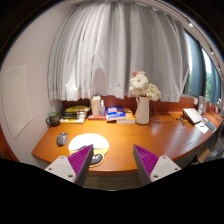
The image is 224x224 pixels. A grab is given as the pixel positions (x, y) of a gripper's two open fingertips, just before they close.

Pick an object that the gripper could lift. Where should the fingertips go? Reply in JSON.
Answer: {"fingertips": [[55, 142], [67, 142]]}

